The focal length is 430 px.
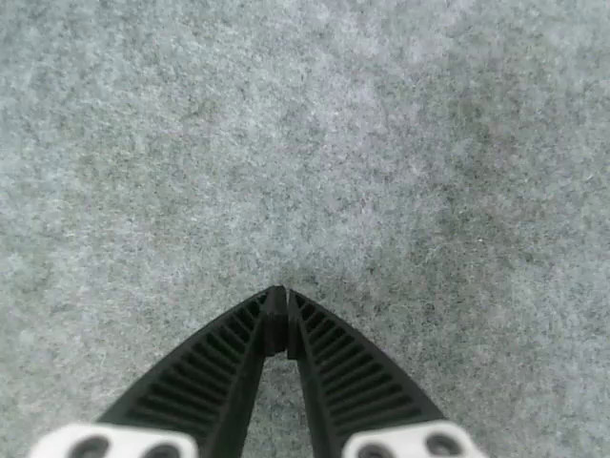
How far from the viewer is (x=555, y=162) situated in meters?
0.152

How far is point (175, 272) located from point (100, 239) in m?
0.025

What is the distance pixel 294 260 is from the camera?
0.138 metres

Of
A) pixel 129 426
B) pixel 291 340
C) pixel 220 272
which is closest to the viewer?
pixel 129 426

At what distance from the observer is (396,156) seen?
146 mm

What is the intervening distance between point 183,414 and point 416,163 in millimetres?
106

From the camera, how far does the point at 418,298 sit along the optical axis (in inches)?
5.57

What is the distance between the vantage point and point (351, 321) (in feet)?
0.453

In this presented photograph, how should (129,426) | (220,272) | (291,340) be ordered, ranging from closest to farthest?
(129,426), (291,340), (220,272)

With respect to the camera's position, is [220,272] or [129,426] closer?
[129,426]

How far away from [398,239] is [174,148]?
0.258 ft

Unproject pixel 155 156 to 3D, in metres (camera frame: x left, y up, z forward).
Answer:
(0.050, 0.023, 0.137)

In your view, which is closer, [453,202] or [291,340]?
[291,340]

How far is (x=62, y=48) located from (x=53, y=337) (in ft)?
0.297

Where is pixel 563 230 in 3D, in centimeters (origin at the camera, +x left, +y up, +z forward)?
(-8.7, 0.0, 15.0)

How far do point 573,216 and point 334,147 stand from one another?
0.286 feet

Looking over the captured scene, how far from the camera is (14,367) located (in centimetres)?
12.6

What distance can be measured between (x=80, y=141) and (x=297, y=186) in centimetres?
6.9

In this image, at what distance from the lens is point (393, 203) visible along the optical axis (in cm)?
14.4

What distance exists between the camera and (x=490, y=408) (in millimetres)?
140

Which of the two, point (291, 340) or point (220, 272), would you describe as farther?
point (220, 272)

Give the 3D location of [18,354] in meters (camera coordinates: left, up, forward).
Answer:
(0.087, -0.037, 0.126)

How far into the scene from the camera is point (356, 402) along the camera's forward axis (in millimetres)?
84
